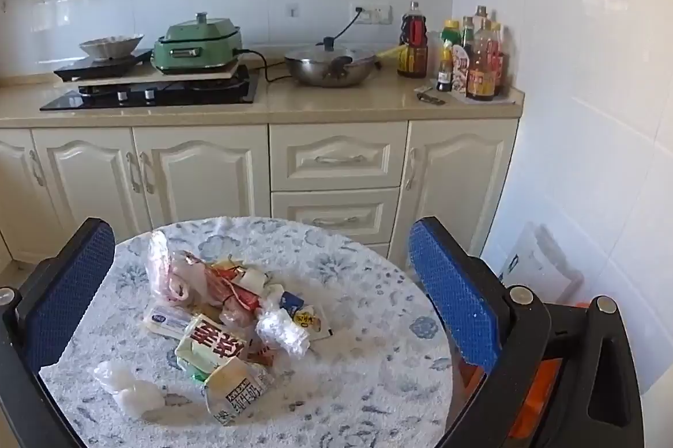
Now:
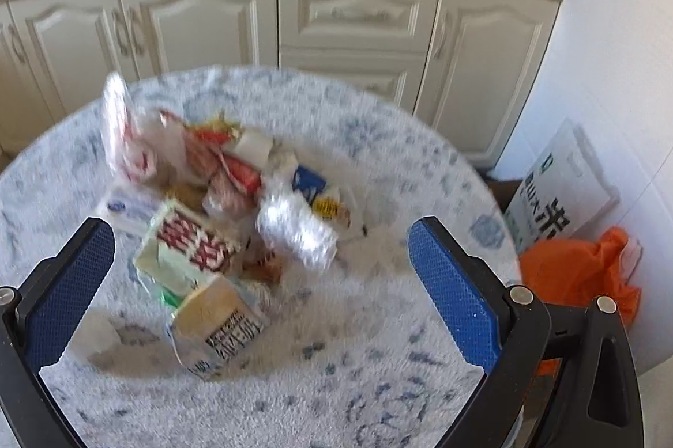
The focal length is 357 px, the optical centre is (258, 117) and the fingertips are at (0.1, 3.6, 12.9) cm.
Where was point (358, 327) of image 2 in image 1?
[327, 391]
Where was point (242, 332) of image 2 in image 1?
[249, 393]
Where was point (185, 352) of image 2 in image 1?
[213, 404]
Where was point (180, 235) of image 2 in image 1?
[207, 335]
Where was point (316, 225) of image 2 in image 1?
[294, 327]
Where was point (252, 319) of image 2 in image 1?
[255, 385]
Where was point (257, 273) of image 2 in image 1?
[257, 359]
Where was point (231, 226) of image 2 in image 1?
[240, 330]
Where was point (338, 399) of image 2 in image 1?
[314, 435]
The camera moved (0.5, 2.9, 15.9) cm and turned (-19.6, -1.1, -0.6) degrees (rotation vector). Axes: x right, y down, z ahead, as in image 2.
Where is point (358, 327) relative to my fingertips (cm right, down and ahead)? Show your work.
Match in image 1: (327, 391)
Lens distortion: too large to triangulate
Depth by eye ≈ 21.9 cm
Right of the camera ≈ 7.3 cm
Down from the camera ≈ 15.2 cm
Offset = (right, down, depth) - fingertips = (7.3, 15.2, 21.9) - (0.1, 3.6, 12.9) = (7.2, 11.6, 9.0) cm
Between the fingers? no
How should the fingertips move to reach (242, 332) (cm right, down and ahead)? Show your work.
Match in image 1: (249, 393)
Lens distortion: too large to triangulate
Depth by eye ≈ 20.7 cm
Right of the camera ≈ -1.1 cm
Down from the camera ≈ 14.3 cm
Offset = (right, down, depth) - fingertips = (-1.1, 14.3, 20.7) - (0.1, 3.6, 12.9) = (-1.2, 10.7, 7.8) cm
Between the fingers? no
